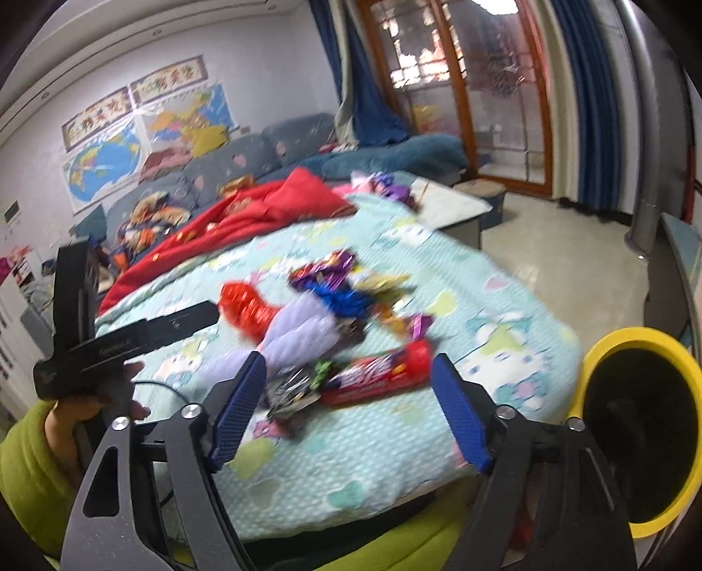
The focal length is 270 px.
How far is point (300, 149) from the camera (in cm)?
263.8
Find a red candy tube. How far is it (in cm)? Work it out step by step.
Location: (398, 369)
Edge pixels: (370, 356), (382, 395)
Size in pixels = √((382 - 370)² + (395 - 356)²) = 41 px
Real size ≈ 3.3 cm
Depth = focal length · real size / size in pixels = 270 · 3.3 / 41 = 21.7 cm
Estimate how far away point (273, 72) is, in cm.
242.6
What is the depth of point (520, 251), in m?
1.220
